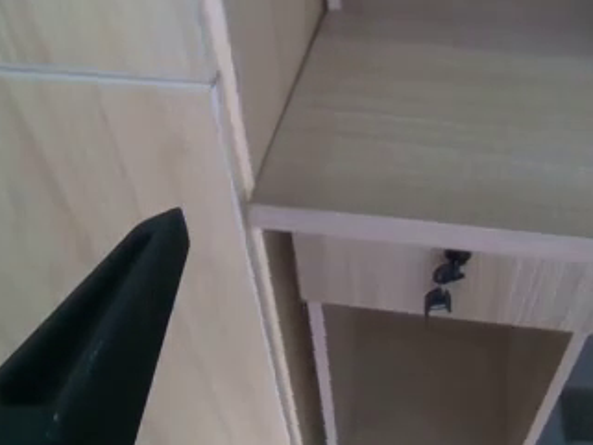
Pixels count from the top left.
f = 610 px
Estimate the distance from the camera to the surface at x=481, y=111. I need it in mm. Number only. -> 558
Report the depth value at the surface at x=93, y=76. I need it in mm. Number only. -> 447
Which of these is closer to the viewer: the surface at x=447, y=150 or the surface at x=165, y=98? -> surface at x=165, y=98
